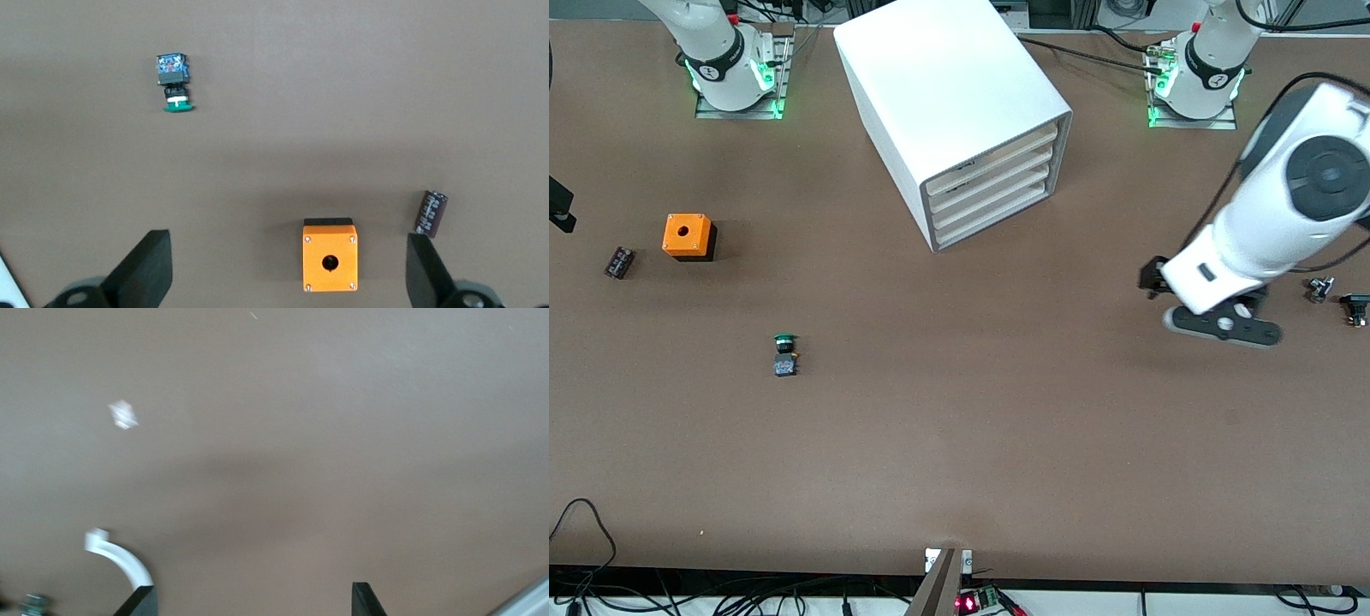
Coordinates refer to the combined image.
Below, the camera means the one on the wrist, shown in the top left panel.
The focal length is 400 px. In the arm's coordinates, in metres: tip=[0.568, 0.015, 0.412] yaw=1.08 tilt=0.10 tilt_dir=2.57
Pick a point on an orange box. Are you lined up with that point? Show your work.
Orange box: pixel (329, 256)
Where the gripper would land: (306, 133)
Error right in the image ≈ 0.030 m
Error up in the image ≈ -0.164 m
Image right, in the arm's axes = (cos(yaw), sin(yaw)) = (cos(1.08), sin(1.08)) = (0.471, 0.882)
Image up, in the arm's axes = (-sin(yaw), cos(yaw)) = (-0.882, 0.471)
Move = error right · image right + error up · image up = 0.030 · (0.471, 0.882) + (-0.164) · (-0.882, 0.471) = (0.159, -0.051) m
New position = tip + move = (0.568, 0.015) + (0.159, -0.051) = (0.727, -0.036) m
Length of the move = √(0.159² + (-0.051)²) = 0.167 m
Lined up (within 0.02 m)? 0.167 ≥ 0.02, so no
